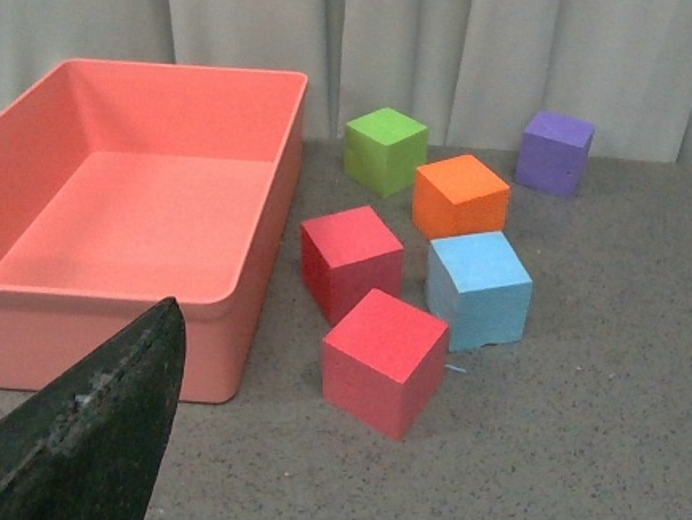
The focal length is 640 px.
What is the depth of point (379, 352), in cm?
38.8
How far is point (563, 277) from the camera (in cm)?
55.1
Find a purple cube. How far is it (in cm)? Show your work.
Location: (556, 141)
Edges: (543, 191), (563, 115)
Span in pixels = sqrt((563 - 543)^2 + (191 - 115)^2) = 79 px
True span: about 8.1 cm
Depth = focal length * true span / span in pixels = 640 * 8.1 / 79 = 65.6 cm
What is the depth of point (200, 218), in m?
0.591
